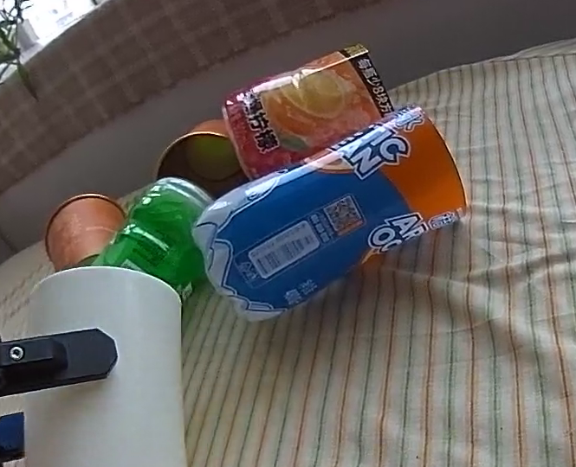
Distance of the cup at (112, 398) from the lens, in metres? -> About 0.19 metres.
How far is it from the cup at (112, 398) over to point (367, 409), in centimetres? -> About 10 centimetres.
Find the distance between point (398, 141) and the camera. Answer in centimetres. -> About 24 centimetres.
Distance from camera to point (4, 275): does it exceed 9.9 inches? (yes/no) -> Yes.
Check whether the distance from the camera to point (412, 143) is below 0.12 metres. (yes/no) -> No.
